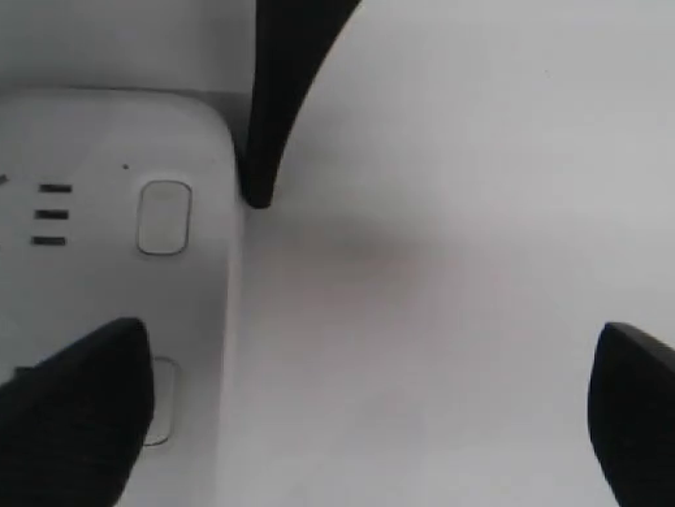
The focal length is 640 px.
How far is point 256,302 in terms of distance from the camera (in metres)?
0.177

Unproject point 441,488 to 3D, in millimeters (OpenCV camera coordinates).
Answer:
(28, 62, 172)

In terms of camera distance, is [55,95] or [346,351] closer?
[55,95]

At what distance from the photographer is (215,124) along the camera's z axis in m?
0.158

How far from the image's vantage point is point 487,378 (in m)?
0.177

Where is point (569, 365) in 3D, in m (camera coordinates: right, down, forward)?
(0.065, 0.031, 0.179)

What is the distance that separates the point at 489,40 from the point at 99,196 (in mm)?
122

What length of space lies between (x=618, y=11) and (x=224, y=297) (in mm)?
151

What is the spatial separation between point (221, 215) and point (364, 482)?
3.12 inches

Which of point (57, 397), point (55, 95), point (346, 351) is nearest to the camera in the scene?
point (57, 397)

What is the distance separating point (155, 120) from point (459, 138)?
8.7 centimetres

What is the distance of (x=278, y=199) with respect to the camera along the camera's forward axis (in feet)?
0.598

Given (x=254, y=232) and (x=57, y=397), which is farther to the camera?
(x=254, y=232)

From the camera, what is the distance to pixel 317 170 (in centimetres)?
18.4

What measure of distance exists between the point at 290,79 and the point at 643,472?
0.103 metres

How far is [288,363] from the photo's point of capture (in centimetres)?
17.5

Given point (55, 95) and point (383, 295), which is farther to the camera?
point (383, 295)

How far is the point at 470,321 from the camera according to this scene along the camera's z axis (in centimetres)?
18.0

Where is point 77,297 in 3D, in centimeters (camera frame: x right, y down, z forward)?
(-5.8, 1.0, 14.8)

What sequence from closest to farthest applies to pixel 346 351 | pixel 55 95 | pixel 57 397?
pixel 57 397 < pixel 55 95 < pixel 346 351

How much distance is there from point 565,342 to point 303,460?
0.258ft

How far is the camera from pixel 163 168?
0.506 feet

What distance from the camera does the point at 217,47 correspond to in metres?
0.187
